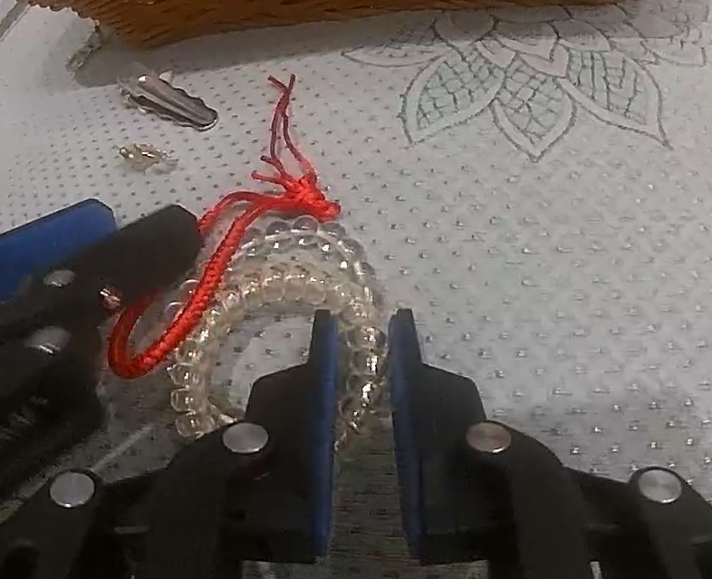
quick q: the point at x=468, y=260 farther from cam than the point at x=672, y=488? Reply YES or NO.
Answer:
YES
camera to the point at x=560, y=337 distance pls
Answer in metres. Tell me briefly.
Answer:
0.122m, roughly.
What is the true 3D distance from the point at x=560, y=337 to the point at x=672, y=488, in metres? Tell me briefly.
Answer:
Just about 0.059m.
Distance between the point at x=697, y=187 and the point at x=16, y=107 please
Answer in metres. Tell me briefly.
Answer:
Somewhere around 0.301m.
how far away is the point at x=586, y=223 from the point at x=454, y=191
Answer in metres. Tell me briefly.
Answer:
I get 0.037m.
